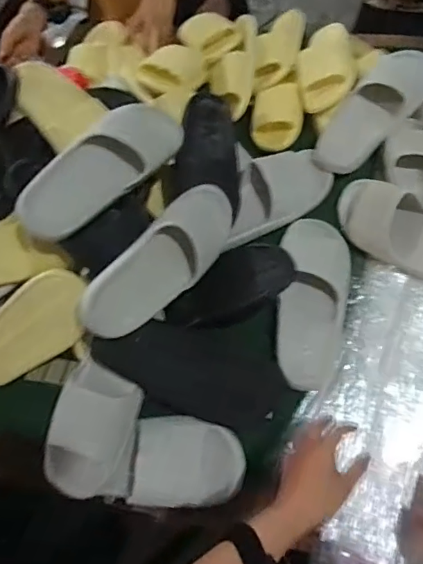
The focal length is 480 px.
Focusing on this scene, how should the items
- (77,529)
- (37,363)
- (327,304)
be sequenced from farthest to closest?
1. (77,529)
2. (37,363)
3. (327,304)

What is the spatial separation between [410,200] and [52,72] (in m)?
0.560

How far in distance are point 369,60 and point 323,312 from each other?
479mm

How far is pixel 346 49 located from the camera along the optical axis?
0.839 meters

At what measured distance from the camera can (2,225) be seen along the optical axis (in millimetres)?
769

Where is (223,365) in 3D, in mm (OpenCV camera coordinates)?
(25, 118, 713)

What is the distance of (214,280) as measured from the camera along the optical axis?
0.713 meters

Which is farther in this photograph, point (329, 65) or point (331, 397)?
point (329, 65)

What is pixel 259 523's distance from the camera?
46.5 centimetres

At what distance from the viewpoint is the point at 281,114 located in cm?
85.7

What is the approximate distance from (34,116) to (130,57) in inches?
12.45

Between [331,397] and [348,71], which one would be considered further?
[348,71]

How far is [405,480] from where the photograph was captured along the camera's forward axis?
1.951ft

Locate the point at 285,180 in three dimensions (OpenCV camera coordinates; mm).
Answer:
(126, -167, 767)

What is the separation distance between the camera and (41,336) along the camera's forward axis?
0.760 meters

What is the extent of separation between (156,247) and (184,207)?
0.068 metres

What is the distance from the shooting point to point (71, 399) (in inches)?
27.92

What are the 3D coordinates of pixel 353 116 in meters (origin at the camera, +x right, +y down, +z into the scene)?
(0.244, -0.283, 0.766)

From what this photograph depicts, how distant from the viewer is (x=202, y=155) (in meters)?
0.784

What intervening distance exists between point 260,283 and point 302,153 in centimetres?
25.9

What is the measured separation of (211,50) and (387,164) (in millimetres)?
405

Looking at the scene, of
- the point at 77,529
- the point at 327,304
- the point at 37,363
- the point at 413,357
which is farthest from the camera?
the point at 77,529

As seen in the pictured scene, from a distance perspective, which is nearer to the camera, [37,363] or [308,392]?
[308,392]
